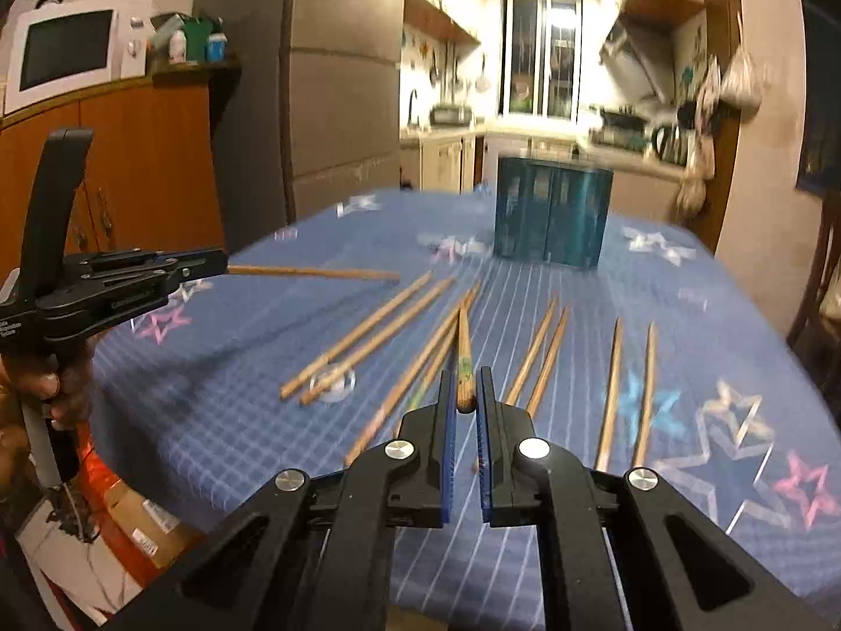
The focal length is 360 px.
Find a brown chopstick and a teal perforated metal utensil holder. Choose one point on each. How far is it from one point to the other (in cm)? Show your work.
Brown chopstick: at (288, 388), depth: about 23.9 cm
Teal perforated metal utensil holder: at (553, 207), depth: about 42.8 cm
Difference in the image plane: about 29.8 cm
Depth difference = 42.8 - 23.9 = 18.9 cm
Straight-line distance = sqrt(difference in the image plane^2 + depth difference^2) = sqrt(29.8^2 + 18.9^2) = 35.3 cm
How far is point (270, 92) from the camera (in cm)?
73.5
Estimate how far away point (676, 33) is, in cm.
146.6
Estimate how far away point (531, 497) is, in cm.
6.1
